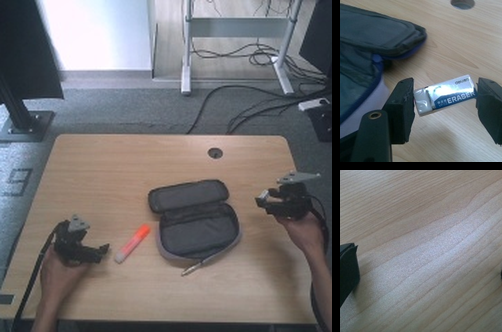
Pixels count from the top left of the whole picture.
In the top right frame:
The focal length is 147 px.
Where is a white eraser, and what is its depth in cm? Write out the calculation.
Location: (445, 94)
Endpoints: (441, 82), (448, 106)
Size in the image = √((448 - 441)² + (106 - 82)²) = 25 px
Physical size ≈ 1.7 cm
Distance = focal length · physical size / size in the image = 147 · 1.7 / 25 = 10.0 cm
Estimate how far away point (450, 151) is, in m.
0.158
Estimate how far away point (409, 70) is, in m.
0.212
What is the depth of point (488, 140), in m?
0.163
